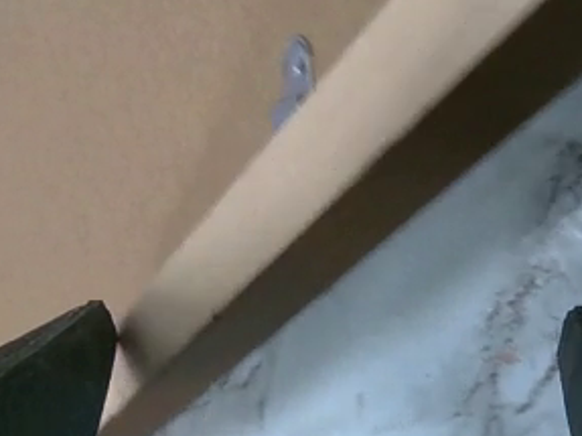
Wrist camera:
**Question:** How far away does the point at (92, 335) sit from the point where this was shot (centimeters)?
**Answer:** 14.1 cm

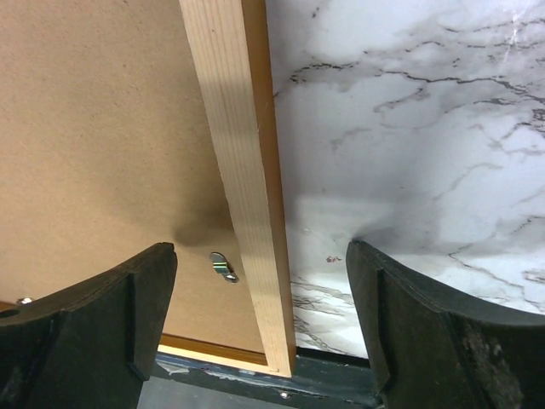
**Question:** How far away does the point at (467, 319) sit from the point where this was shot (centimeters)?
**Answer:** 6.2 cm

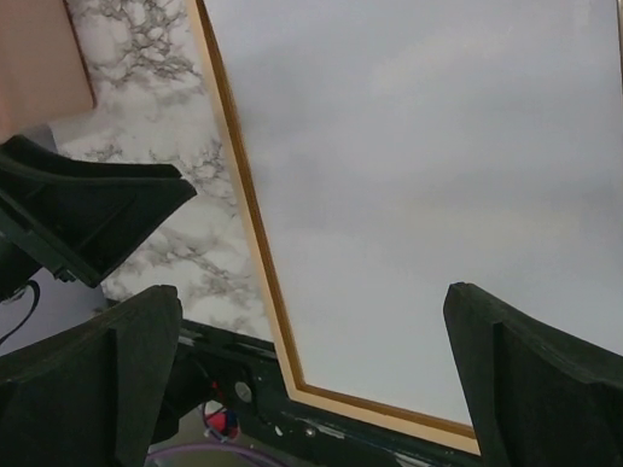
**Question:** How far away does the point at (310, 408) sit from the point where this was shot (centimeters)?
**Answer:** 51.4 cm

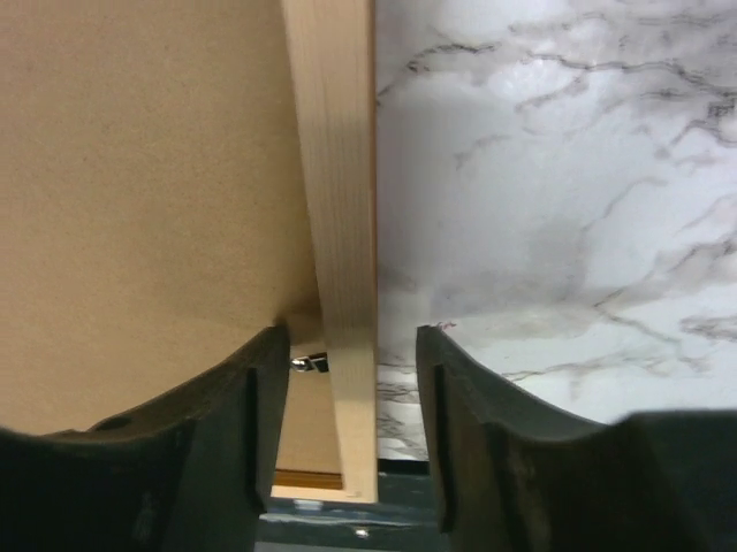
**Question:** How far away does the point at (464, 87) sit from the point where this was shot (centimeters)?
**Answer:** 10.4 cm

